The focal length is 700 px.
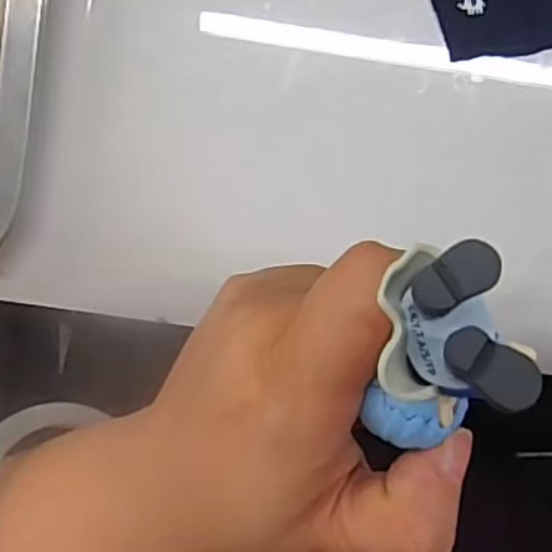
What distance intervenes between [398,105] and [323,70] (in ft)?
0.105

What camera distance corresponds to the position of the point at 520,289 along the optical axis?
10.72 inches

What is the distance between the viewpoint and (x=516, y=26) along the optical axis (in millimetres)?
256

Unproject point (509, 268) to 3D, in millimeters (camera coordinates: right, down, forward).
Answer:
(95, -3, 273)

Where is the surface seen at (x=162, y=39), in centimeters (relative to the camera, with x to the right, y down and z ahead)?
(-4.2, -9.0, 26.8)

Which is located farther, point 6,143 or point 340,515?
point 6,143

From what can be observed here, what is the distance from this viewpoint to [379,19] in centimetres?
26.3

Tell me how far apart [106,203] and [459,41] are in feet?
0.497

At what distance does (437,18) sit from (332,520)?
0.188m

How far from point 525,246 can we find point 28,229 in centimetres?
19.5

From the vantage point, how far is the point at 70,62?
10.59 inches

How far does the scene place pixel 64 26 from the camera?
26.4 cm

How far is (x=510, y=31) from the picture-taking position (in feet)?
0.842

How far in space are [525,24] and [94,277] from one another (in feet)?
0.649

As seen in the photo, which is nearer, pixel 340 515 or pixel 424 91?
pixel 340 515

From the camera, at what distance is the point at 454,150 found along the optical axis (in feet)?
0.878

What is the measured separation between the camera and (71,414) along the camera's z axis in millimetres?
242

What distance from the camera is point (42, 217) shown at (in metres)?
0.285

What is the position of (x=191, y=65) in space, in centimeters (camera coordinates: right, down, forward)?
(-3.1, -8.2, 27.2)
